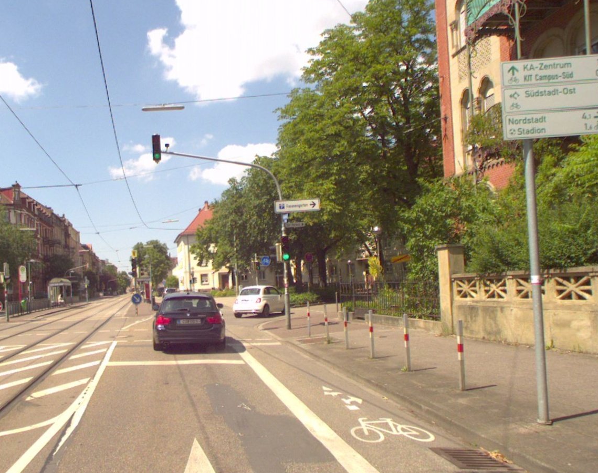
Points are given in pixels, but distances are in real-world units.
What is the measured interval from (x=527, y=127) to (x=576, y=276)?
17.8 ft

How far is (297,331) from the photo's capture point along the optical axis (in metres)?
16.1

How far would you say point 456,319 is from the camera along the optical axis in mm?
12656

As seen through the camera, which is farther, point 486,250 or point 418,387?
point 486,250

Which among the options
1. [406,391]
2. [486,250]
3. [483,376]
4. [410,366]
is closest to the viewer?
[406,391]

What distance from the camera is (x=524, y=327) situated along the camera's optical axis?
10.7 meters

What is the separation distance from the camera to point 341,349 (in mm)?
11232

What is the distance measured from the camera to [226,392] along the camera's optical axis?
7.14m

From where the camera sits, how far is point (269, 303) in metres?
24.3

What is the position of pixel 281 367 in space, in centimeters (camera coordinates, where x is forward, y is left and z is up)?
(950, 39, -239)

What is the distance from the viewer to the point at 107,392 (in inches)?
271

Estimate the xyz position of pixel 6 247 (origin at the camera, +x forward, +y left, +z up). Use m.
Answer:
(53.35, 33.97, -0.92)

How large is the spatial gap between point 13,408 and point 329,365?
5961 millimetres

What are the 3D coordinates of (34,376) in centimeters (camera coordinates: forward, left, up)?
(798, 462, -240)

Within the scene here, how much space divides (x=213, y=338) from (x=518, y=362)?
5745 mm

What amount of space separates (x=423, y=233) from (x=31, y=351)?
10.6m

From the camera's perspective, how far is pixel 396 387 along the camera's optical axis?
24.3ft

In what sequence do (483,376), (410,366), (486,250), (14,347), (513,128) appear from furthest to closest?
(14,347), (486,250), (410,366), (483,376), (513,128)

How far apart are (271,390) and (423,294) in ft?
27.5

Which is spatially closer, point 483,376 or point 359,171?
point 483,376

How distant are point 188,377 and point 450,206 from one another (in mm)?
8231

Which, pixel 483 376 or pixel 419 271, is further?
pixel 419 271

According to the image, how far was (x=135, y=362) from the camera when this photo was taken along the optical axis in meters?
9.79
